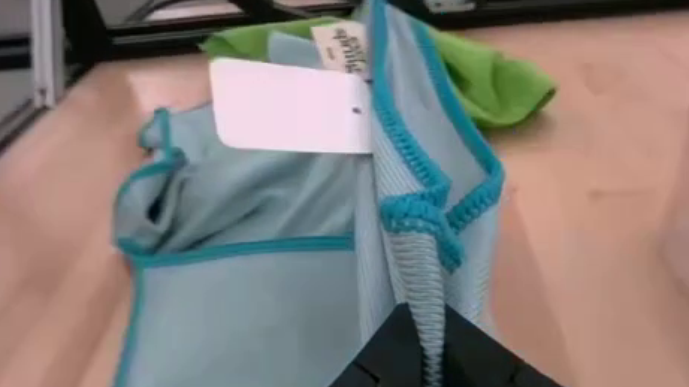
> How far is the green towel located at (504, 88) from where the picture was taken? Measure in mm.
Close to 369mm.
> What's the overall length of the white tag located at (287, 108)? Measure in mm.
Best guess, 44mm.
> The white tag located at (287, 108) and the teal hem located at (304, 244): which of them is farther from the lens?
The teal hem is more distant.
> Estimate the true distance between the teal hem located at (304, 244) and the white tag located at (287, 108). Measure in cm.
~15cm
